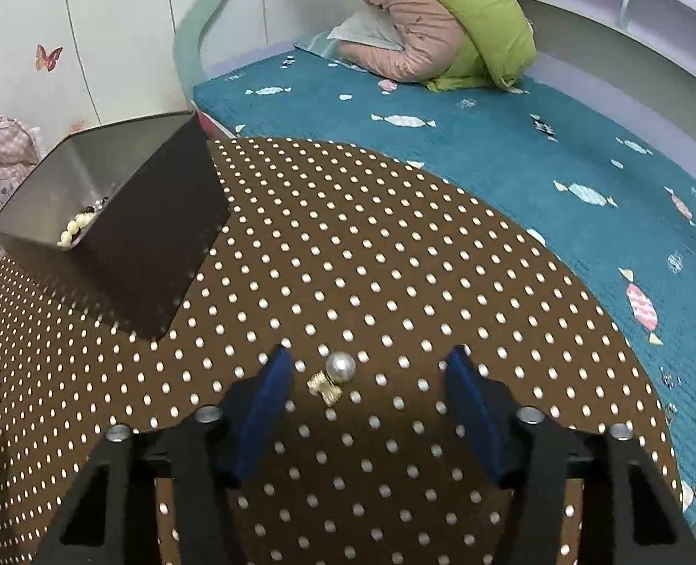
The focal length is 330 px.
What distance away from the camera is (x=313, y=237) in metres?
0.169

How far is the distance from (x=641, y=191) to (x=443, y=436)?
95.7 centimetres

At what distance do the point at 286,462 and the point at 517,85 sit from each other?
1.383m

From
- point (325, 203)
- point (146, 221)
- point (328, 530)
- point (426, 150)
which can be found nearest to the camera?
point (328, 530)

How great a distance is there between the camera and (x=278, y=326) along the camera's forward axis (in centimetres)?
14.2

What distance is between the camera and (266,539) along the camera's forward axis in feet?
0.289

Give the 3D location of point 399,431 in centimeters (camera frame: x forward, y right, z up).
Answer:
(11.1, 1.8, -5.5)

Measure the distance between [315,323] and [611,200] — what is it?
806 millimetres

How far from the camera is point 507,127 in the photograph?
76.3cm

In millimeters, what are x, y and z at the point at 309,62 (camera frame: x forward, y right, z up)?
(1119, -172, 900)

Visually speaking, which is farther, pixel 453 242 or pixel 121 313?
pixel 453 242

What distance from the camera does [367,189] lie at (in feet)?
0.623

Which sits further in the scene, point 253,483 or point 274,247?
point 274,247

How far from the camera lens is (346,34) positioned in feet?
3.196

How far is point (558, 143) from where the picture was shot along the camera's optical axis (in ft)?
2.368

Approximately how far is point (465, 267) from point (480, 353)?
0.149 feet

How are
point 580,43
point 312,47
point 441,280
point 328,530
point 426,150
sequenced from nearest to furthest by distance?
point 328,530 < point 441,280 < point 426,150 < point 580,43 < point 312,47

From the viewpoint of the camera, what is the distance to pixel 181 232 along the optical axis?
144mm

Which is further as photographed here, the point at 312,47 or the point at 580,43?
the point at 312,47

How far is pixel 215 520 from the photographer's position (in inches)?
1.73

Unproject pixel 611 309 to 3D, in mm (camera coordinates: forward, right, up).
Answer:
(419, 442, -51)

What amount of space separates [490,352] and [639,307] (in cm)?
54.0
